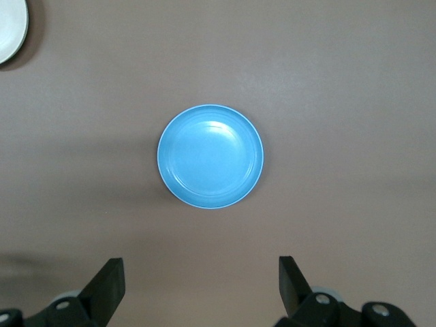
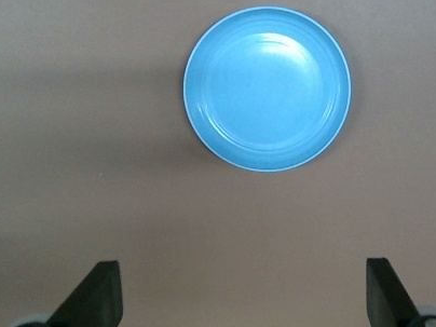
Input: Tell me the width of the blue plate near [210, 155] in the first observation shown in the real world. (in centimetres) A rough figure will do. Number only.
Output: 20
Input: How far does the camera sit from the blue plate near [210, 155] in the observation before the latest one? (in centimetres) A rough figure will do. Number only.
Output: 51
